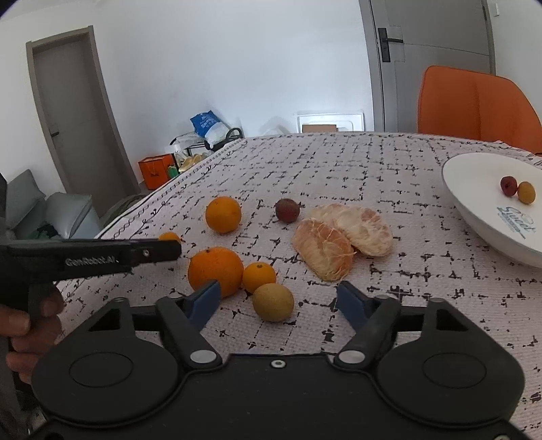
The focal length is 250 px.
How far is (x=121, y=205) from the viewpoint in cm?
229.1

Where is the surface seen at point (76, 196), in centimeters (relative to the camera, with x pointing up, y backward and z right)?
(16.9, -119.3, -124.7)

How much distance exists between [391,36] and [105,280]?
173.1 cm

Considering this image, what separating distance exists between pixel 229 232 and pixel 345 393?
22.5 cm

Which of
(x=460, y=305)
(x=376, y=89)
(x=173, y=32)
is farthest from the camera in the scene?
(x=173, y=32)

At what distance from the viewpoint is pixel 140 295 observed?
19.6 cm

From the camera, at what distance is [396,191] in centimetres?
26.4

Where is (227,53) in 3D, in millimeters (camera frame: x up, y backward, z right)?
(1266, -1557, -378)

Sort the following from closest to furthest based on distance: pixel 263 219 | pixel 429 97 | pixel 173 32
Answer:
pixel 263 219
pixel 429 97
pixel 173 32

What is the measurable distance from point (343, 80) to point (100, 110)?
2.261m

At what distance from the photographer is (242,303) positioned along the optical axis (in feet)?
0.587

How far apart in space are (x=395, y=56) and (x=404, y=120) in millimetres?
434

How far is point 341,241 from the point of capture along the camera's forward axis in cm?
18.9

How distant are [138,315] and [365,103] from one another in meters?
1.718

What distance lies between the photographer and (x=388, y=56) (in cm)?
119.7

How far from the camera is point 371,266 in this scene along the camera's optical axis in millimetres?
187

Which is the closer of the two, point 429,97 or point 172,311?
point 172,311

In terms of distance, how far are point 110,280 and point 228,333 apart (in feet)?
0.504

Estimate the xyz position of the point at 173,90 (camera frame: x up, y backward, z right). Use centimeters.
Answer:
(117.2, -186.9, -91.8)

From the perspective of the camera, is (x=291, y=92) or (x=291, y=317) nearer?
(x=291, y=317)

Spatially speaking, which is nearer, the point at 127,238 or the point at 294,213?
the point at 294,213

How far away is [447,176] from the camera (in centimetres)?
20.9

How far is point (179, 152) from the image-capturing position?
6.362 ft
